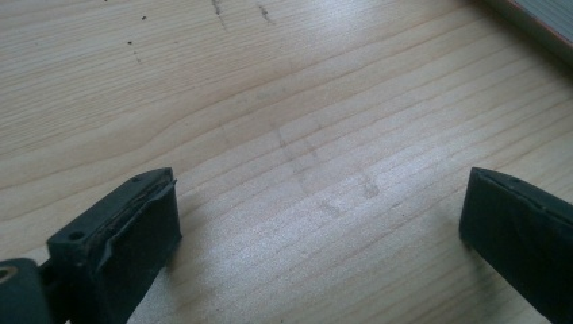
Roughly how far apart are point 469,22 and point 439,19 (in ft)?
0.046

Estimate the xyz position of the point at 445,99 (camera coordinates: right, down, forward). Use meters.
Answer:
(0.066, -0.026, 0.121)

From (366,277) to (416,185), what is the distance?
0.038 m

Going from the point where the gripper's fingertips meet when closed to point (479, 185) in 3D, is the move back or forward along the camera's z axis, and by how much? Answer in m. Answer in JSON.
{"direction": "back", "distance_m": 0.035}

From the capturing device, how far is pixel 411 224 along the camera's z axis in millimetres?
99

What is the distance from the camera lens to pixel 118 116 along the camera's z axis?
120 millimetres

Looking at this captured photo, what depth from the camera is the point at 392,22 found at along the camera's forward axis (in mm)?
142

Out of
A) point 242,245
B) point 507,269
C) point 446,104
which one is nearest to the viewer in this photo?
point 507,269

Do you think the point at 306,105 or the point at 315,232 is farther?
the point at 306,105

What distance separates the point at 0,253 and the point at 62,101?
0.062 metres

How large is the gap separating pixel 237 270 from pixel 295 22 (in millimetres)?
115

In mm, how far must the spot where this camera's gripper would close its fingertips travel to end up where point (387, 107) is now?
44

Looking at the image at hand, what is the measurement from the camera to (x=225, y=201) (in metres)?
0.103

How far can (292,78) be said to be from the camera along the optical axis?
0.127 metres

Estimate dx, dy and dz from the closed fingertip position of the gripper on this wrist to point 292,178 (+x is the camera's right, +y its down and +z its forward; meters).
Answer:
(-0.008, -0.001, -0.007)

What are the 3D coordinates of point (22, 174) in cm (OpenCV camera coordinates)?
(-10.0, 0.5, 10.9)

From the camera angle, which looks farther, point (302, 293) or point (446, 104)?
point (446, 104)

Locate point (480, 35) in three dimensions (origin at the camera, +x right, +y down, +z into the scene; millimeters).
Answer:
(91, -60, 137)

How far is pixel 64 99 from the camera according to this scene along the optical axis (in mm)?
124

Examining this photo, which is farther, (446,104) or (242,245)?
(446,104)

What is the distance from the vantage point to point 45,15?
14.7cm

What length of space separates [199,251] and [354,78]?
0.304 feet

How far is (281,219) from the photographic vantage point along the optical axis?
0.100 meters

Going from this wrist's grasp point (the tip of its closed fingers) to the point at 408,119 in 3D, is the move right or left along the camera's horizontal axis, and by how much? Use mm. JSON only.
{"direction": "right", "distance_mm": 39}

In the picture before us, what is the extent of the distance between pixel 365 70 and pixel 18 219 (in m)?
0.145

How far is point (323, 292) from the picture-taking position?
90mm

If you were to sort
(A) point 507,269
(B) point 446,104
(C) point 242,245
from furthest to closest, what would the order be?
(B) point 446,104, (C) point 242,245, (A) point 507,269
